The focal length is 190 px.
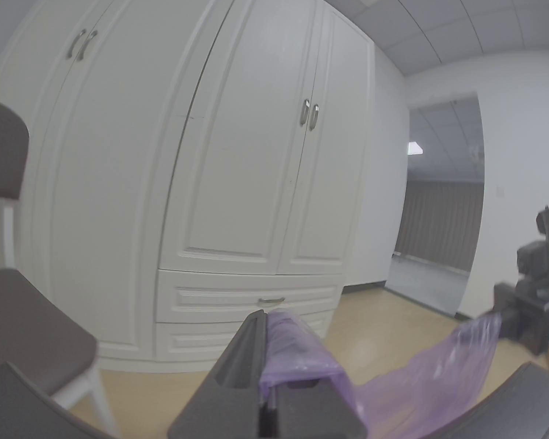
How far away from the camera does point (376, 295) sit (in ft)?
6.10

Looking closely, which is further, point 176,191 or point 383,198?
point 383,198

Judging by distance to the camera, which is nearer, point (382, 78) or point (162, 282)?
point (162, 282)

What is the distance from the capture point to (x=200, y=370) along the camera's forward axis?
1.941 ft

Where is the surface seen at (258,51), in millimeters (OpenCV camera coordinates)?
(-49, -582, 519)

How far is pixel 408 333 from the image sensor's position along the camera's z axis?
3.619ft

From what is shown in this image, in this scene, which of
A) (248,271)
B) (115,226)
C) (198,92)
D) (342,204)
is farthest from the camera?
(342,204)

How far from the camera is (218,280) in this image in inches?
22.50

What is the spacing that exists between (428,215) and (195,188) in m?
7.13

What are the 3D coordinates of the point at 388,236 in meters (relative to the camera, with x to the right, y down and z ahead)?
(1.360, 0.202, 2.069)

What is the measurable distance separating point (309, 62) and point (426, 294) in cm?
282.7

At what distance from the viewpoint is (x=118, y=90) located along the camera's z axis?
0.35m

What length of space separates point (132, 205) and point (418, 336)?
1.81m

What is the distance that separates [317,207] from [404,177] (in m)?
2.09

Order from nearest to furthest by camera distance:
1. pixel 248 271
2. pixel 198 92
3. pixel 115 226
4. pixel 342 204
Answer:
pixel 115 226, pixel 198 92, pixel 248 271, pixel 342 204

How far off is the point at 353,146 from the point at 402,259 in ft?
20.27

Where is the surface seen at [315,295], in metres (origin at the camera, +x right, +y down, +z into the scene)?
(0.181, 0.331, 0.787)

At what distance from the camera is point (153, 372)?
50.0 cm

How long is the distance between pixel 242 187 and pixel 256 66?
420 millimetres

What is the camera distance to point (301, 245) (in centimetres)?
71.6

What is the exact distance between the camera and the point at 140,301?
1.511 ft

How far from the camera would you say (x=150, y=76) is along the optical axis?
385mm

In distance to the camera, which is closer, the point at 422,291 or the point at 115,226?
the point at 115,226
